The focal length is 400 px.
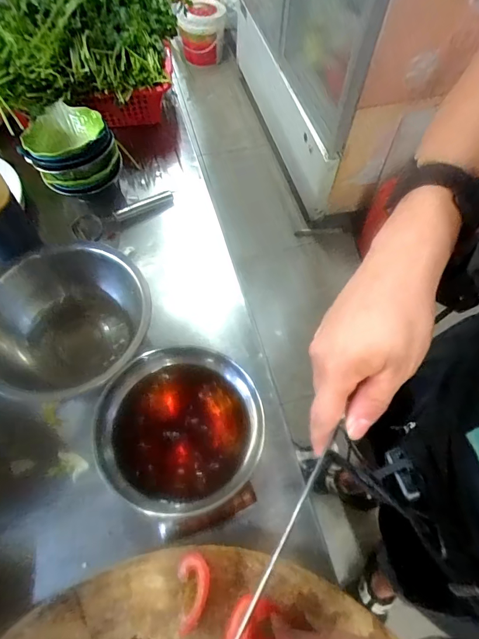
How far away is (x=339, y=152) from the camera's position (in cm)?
138.6

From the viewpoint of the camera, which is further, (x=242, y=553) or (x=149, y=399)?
(x=149, y=399)

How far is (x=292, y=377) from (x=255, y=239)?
0.650 m

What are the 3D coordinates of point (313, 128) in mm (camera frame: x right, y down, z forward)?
(244, -625, 1323)

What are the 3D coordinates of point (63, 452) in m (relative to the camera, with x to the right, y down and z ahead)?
(-0.211, 0.159, 0.483)

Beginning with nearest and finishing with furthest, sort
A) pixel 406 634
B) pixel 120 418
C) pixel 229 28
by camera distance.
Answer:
1. pixel 120 418
2. pixel 406 634
3. pixel 229 28

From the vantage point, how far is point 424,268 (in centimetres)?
25.0

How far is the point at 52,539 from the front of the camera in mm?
445

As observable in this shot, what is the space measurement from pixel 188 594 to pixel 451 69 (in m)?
1.501

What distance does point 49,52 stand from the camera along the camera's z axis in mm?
604

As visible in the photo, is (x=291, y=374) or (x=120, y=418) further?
(x=291, y=374)

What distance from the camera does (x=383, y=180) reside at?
148.5cm

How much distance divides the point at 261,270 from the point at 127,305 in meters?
1.043

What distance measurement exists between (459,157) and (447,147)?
1.2cm

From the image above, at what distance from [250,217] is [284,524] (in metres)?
1.502

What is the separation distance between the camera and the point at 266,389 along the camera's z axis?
516mm

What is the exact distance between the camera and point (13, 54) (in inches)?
24.12

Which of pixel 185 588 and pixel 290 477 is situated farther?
pixel 290 477

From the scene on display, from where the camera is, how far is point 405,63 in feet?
3.897

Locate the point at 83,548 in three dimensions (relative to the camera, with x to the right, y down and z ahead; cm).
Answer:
(-16.9, 24.8, 43.8)

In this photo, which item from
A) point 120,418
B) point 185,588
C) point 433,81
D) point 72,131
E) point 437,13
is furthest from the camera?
point 433,81

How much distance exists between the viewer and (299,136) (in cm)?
142.8

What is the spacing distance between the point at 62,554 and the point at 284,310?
1178mm
